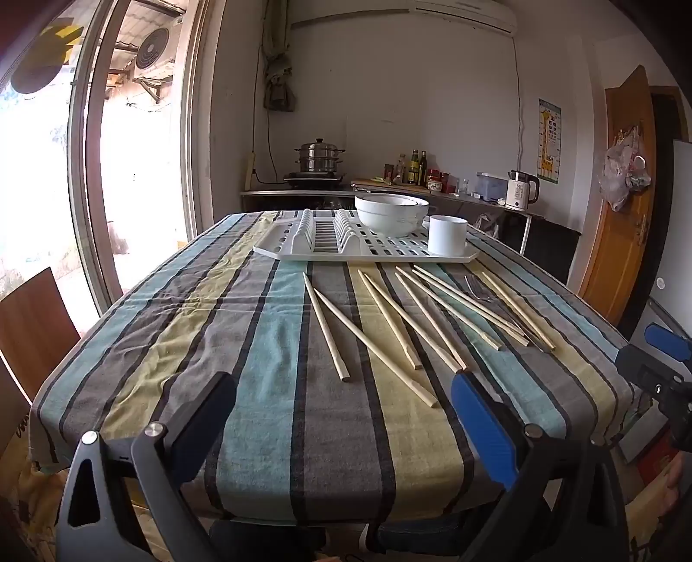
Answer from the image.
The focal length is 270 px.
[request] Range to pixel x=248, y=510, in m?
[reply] 0.111 m
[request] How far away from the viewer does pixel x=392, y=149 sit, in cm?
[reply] 159.9 cm
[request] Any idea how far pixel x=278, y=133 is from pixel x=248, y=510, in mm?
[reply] 2027 mm
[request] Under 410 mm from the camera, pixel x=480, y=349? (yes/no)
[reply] yes
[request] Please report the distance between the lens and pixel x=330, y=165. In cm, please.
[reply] 145.7 cm
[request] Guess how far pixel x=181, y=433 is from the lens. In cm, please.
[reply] 6.2 cm
